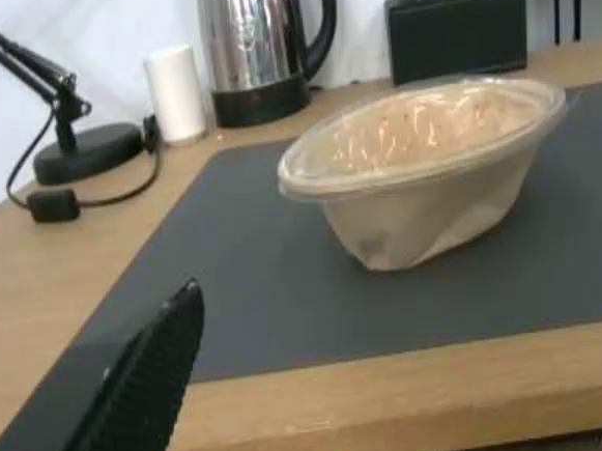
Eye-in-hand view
**Hey, how wide's the shallow beige round dish at (413, 171)? Answer in millimeters. Reply in plain English.**
Maybe 146mm.

**What's the range from the camera to the shallow beige round dish at (413, 171)? Answer in millimeters. Reply in plain English.**
It's about 279mm away.

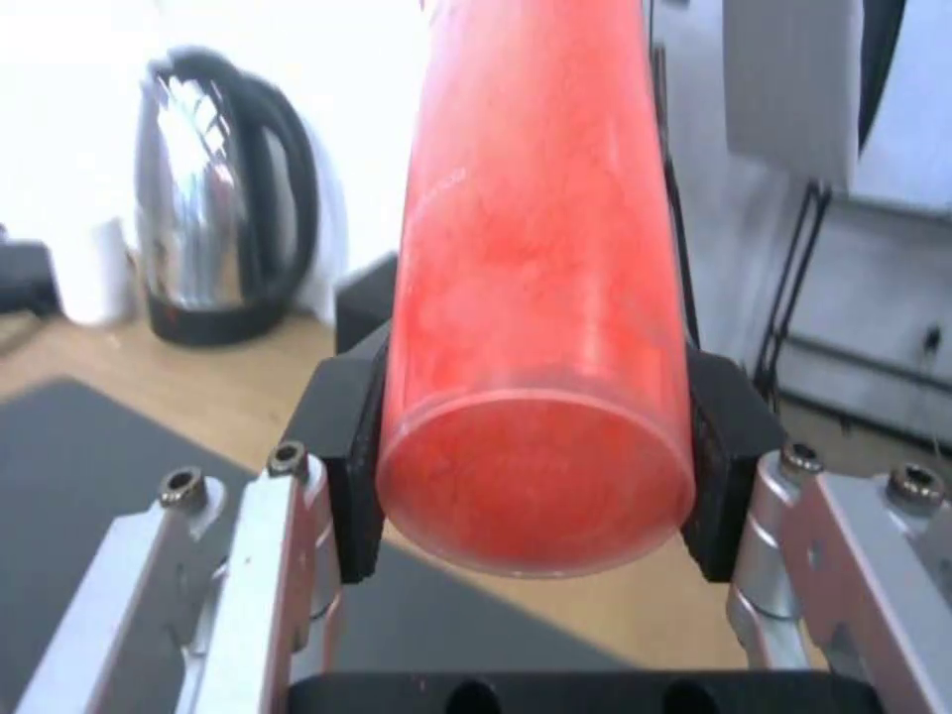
**Hey, how wide's the kettle at (219, 284)? Answer in millimeters. Reply in plain English.**
Maybe 188mm.

**What's the range from the camera to the kettle at (219, 284)? Answer in millimeters. Reply in plain English.**
It's about 537mm away.

